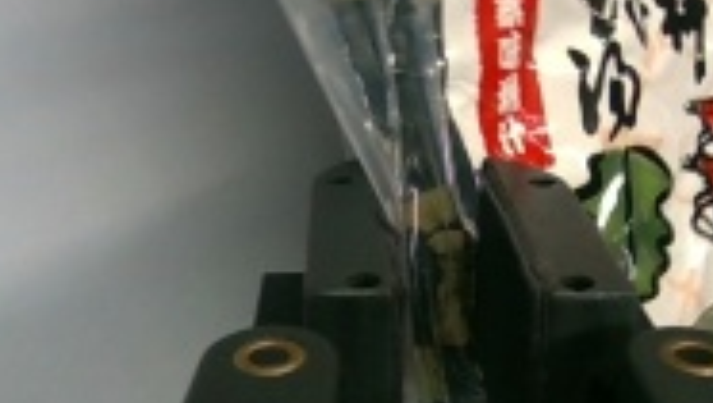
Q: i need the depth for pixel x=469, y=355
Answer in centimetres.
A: I'd say 9.9 cm.
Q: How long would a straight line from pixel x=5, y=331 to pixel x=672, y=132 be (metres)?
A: Around 0.102 m, point to point.
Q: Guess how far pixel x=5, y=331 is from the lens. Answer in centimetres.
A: I'd say 10.8 cm.
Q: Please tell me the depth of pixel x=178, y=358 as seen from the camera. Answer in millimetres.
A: About 117 mm.
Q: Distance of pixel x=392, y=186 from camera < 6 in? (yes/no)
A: yes
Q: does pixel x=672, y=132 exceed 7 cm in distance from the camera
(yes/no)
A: yes
